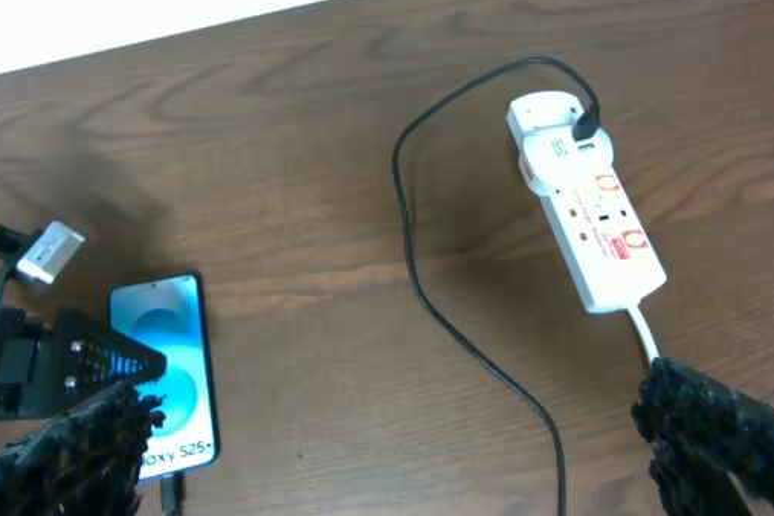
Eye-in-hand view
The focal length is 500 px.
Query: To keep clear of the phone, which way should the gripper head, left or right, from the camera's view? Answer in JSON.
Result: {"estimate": "right"}
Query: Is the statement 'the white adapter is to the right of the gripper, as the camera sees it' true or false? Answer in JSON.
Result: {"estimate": "true"}
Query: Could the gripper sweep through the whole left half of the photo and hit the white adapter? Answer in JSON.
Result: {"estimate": "no"}
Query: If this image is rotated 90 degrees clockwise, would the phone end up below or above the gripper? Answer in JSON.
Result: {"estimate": "above"}
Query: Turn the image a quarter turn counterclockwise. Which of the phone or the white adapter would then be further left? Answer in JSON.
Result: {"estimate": "the white adapter"}
